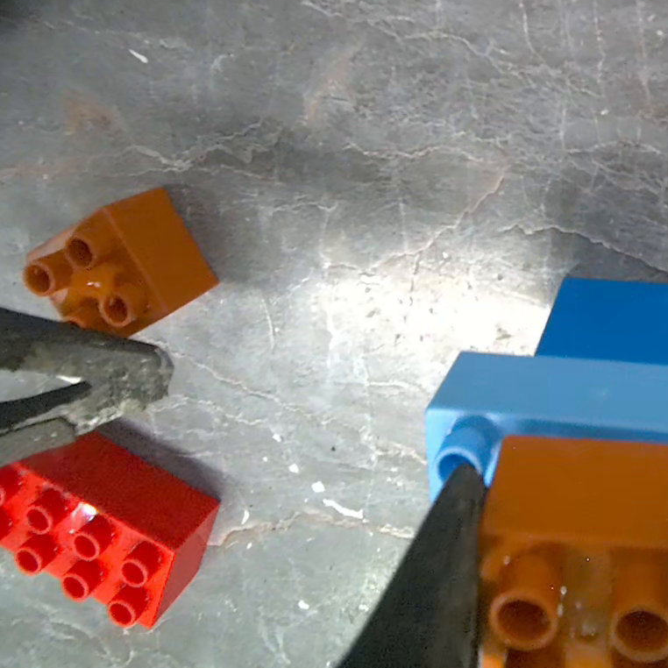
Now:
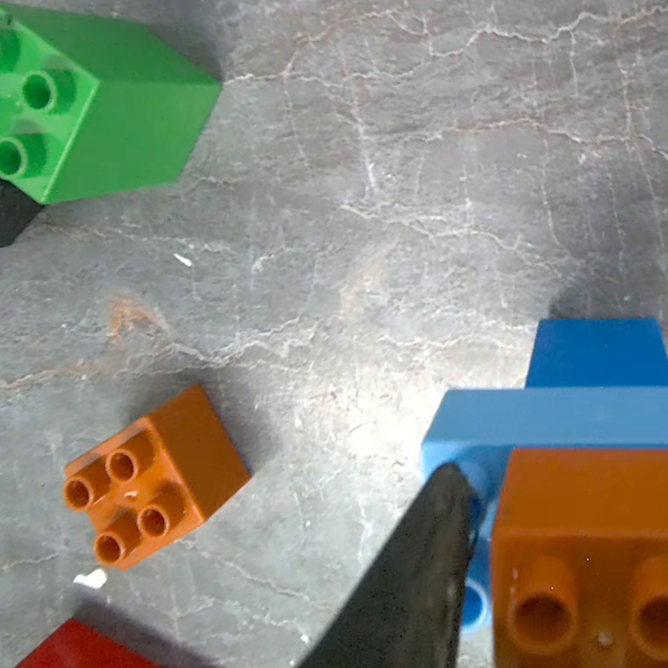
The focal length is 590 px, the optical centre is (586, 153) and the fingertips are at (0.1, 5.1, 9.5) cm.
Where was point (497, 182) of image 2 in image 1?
out of view
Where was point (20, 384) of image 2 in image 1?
out of view
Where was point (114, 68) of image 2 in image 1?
out of view
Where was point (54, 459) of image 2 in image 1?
[22, 258]
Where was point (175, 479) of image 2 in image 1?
[136, 270]
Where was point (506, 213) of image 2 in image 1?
[478, 15]
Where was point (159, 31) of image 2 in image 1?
out of view
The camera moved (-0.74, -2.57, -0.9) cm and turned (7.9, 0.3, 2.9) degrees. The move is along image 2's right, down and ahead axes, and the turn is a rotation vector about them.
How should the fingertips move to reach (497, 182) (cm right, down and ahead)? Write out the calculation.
Same point in image 1: out of view, so can't triangulate
Depth by eye ≈ 16.1 cm
Right of the camera = (x - centre x) * depth / focal length = (497 - 586) * 16.1 / 590 = -2.4 cm
Down from the camera = (y - centre y) * depth / focal length = (182 - 153) * 16.1 / 590 = 0.8 cm
Offset = (right, down, depth) - fingertips = (-2.4, 0.8, 16.1) - (0.1, 5.1, 9.5) = (-2.5, -4.3, 6.6) cm
Between the fingers? no
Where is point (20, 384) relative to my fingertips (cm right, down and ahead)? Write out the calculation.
Same point in image 1: out of view, so can't triangulate
Depth by eye ≈ 18.5 cm
Right of the camera ≈ -17.8 cm
Down from the camera ≈ 6.8 cm
Offset = (right, down, depth) - fingertips = (-17.8, 6.8, 18.5) - (0.1, 5.1, 9.5) = (-17.9, 1.7, 9.0) cm
Between the fingers? no
